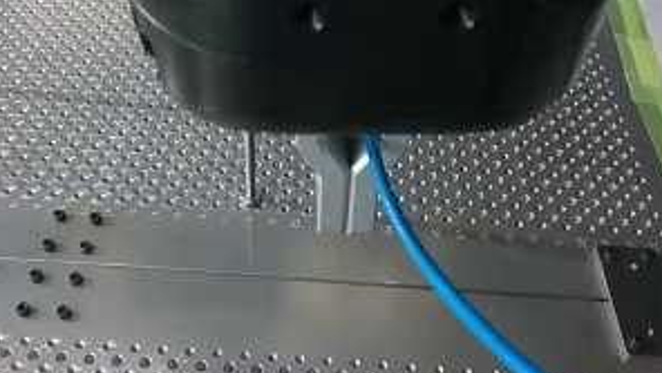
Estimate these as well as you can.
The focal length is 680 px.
the spot at (117, 233) distance from lens (cm) = 55.6
lens-to-spot at (12, 85) distance (cm) = 66.5
the spot at (448, 146) distance to camera (cm) = 65.1
the spot at (607, 70) vs the spot at (320, 367) farther = spot at (607, 70)
